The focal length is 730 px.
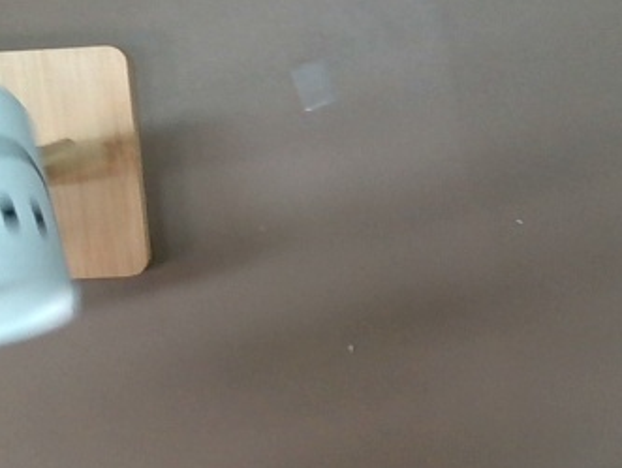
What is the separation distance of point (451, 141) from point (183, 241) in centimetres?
20.5

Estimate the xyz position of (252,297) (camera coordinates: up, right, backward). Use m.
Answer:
(-0.048, -0.043, -0.540)

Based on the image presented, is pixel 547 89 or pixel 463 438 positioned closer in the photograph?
pixel 547 89

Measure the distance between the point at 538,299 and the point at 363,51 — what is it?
218 mm

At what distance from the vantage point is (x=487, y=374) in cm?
54.5

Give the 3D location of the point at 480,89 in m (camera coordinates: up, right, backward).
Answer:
(0.098, 0.116, -0.512)

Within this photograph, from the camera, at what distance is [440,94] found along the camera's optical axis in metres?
0.51

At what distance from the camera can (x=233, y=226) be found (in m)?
0.53

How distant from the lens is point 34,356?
55.3 centimetres

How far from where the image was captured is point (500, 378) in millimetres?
545

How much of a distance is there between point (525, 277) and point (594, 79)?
0.14m

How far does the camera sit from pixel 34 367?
0.55 metres

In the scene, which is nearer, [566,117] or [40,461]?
[566,117]

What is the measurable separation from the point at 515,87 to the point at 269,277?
21.8 cm

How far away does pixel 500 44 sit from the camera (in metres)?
0.51

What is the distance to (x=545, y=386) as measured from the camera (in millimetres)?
546

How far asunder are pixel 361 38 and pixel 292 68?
51 mm

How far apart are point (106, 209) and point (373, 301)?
204 mm

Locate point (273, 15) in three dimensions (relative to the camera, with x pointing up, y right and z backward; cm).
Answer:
(14.6, -2.5, -50.8)

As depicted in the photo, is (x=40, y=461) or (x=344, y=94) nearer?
(x=344, y=94)

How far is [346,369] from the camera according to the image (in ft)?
1.80
